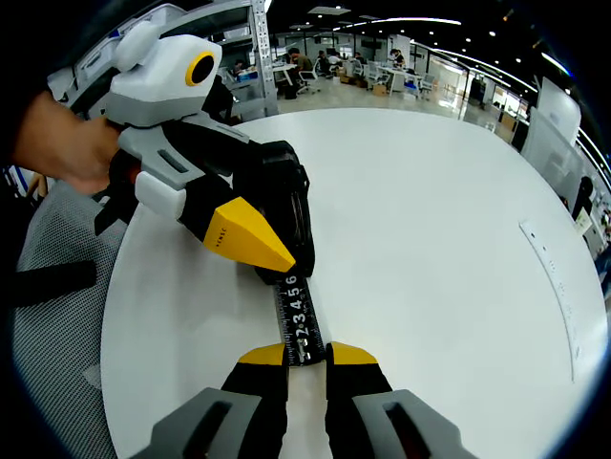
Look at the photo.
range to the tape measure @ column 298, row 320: 11.4 centimetres
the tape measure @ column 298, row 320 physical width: 2.2 centimetres
